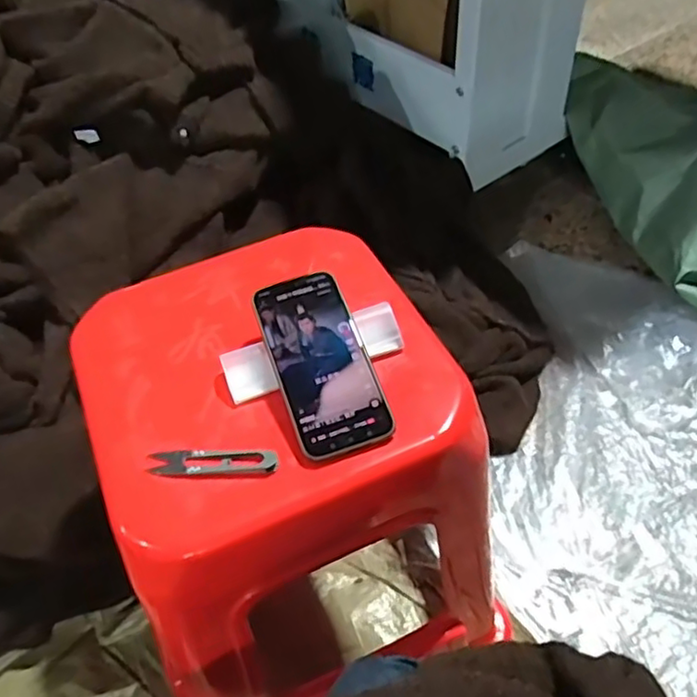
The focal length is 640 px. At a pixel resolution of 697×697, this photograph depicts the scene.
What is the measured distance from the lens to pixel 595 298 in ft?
4.13

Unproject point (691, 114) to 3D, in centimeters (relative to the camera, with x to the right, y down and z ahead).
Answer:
(68.5, -46.6, 129.2)

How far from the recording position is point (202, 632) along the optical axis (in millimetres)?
534

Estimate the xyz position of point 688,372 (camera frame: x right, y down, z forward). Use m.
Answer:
(0.587, 0.041, 1.112)

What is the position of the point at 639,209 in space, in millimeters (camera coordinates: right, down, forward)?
(562, -268, 1248)

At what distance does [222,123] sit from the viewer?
1024mm

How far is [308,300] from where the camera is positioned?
0.55 m

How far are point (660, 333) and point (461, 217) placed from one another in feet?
1.39

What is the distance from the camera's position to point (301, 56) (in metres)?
1.22

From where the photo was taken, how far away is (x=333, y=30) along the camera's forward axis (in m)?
1.42

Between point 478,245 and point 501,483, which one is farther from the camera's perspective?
point 478,245

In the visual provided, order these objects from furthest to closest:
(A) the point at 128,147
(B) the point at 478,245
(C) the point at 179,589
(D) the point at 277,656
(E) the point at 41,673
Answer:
(B) the point at 478,245
(A) the point at 128,147
(E) the point at 41,673
(D) the point at 277,656
(C) the point at 179,589

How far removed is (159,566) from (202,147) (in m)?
0.72

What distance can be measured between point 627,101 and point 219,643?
1369mm

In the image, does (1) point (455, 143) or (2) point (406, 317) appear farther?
(1) point (455, 143)

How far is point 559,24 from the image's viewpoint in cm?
127.6

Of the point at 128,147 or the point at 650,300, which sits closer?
the point at 128,147

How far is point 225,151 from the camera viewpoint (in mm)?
1036

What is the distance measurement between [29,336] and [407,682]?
2.277 feet

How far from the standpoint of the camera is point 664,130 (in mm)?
1270

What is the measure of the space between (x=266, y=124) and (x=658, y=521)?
0.88 metres

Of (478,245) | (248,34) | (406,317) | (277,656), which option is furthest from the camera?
(478,245)

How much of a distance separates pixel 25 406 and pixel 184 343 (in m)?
0.36
